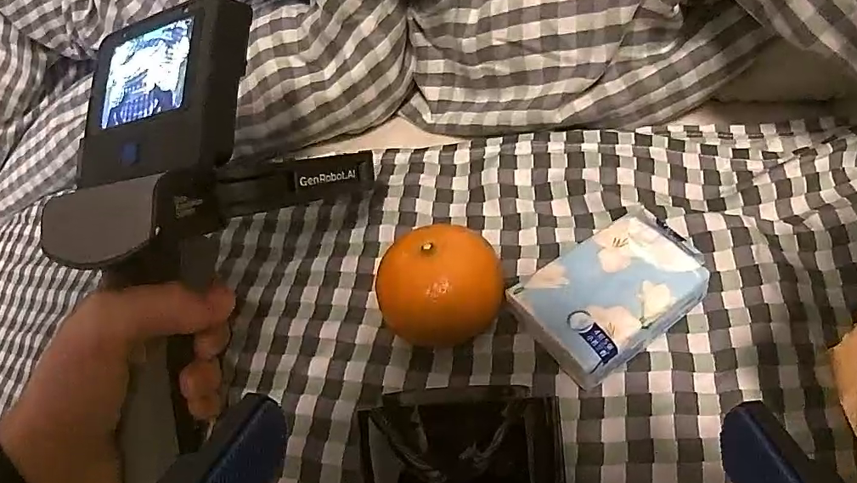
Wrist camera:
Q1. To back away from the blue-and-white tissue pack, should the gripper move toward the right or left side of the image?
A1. Left.

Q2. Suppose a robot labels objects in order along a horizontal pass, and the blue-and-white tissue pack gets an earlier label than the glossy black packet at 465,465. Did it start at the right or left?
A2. Right.

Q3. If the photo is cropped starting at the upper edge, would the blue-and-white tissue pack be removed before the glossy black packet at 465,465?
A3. Yes.

